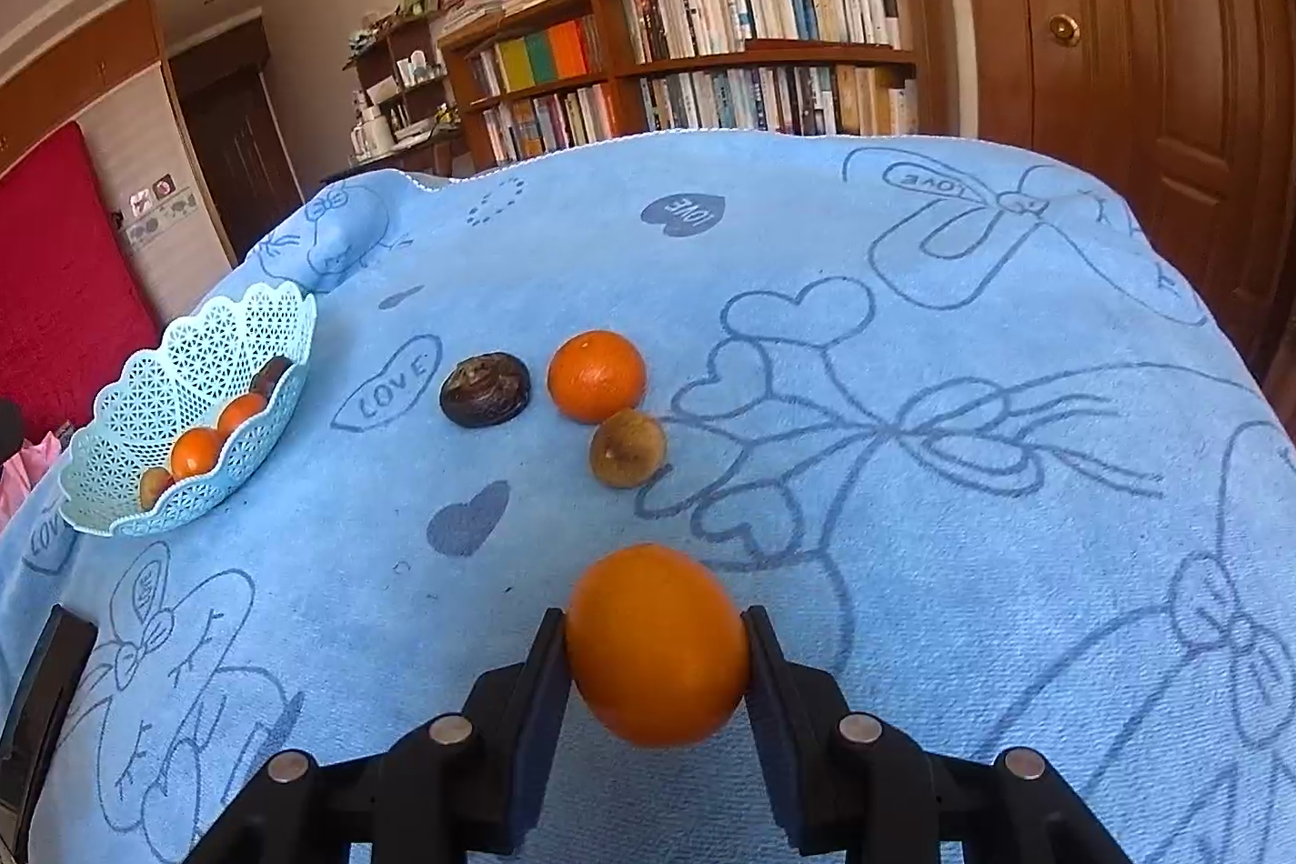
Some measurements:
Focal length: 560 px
Would you say the small brown fruit seen at (627,448) is wider than 5.4 centimetres?
No.

For the small brown fruit seen at (627,448) to reach the basket seen at (234,317), which depth direction relative to the camera is needed: farther or closer?
Farther.

From the camera's view, to reach the small brown fruit seen at (627,448), which way must the basket seen at (234,317) travel horizontally?
Right.

To land on the small brown fruit seen at (627,448), should the towel seen at (934,288) move up or down on screen?
Down.

Left or right: which way does the dark brown fruit seen at (484,403) travel to reach the towel seen at (934,288) in this shot?
Right.

To be placed on the basket seen at (234,317), does the small brown fruit seen at (627,448) have to go down or up in the frame?
Up.

